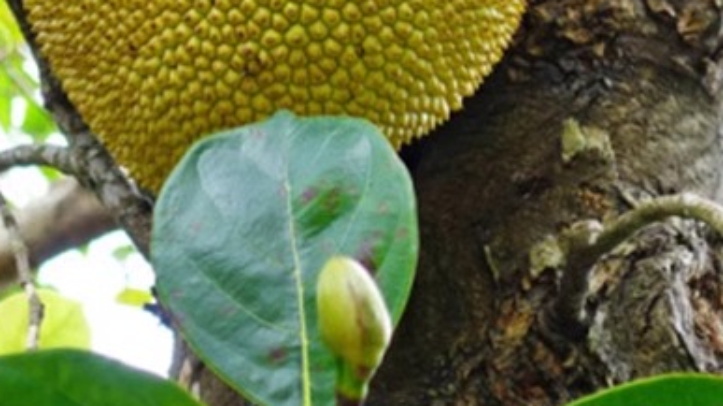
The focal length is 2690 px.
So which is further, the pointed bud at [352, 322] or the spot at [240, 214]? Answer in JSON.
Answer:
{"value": "spot at [240, 214]"}
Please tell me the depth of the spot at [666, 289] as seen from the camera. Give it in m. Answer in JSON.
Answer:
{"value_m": 1.25}
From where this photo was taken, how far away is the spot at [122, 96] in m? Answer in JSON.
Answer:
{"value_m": 1.29}
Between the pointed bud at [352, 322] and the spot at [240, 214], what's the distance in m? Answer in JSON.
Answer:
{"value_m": 0.17}
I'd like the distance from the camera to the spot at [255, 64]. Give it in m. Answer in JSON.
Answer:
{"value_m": 1.24}
